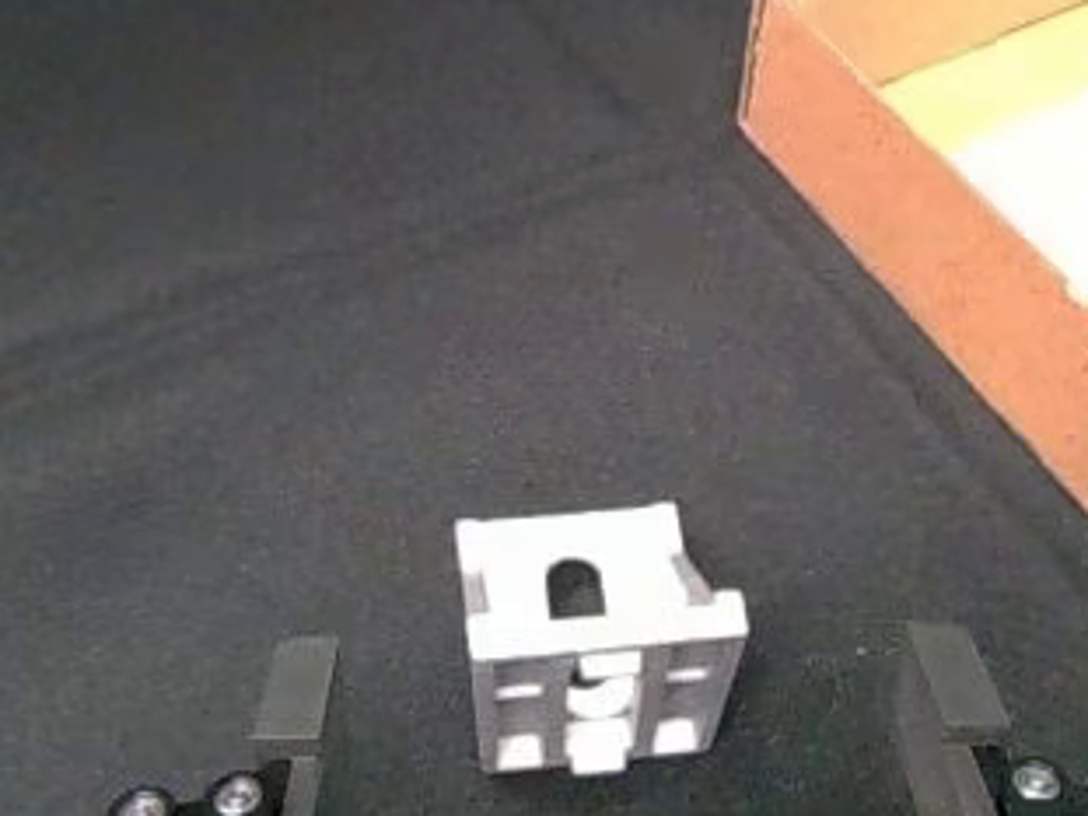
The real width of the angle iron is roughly 35 mm.
